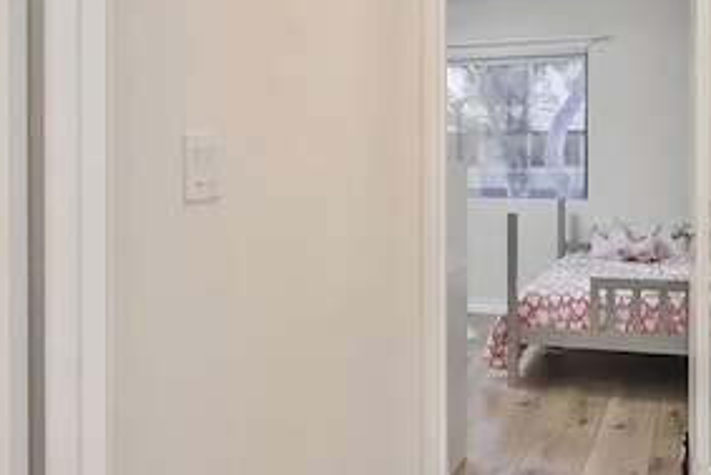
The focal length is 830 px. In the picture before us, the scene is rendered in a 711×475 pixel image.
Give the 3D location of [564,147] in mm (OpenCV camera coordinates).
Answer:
(1558, -693, 6361)

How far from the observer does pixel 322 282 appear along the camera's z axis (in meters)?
2.10

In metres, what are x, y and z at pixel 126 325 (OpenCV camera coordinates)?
(-0.37, 0.14, 1.35)

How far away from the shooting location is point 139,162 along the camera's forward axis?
4.49 feet

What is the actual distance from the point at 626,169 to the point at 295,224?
478 centimetres

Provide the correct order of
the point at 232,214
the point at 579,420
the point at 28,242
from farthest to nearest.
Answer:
the point at 579,420 > the point at 232,214 > the point at 28,242

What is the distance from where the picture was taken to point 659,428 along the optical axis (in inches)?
156

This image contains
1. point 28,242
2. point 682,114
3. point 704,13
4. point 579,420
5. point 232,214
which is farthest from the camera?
point 682,114

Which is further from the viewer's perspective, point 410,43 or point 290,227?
point 410,43

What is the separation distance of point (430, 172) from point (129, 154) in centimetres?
142

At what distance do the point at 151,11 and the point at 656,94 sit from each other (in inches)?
211

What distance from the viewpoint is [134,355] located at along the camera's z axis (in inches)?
54.0

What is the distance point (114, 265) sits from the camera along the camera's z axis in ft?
4.28

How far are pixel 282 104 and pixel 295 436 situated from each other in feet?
2.53

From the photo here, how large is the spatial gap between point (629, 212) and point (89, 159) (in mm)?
5475

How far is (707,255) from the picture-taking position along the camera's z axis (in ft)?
8.04

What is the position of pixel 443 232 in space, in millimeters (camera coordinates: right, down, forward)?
(272, -20, 2654)

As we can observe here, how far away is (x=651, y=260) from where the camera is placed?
5.26 metres

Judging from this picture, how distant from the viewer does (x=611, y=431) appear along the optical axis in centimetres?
392

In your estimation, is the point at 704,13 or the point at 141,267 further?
the point at 704,13

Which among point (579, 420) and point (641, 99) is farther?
point (641, 99)

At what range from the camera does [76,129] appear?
49.4 inches

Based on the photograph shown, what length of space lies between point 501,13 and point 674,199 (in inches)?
73.8
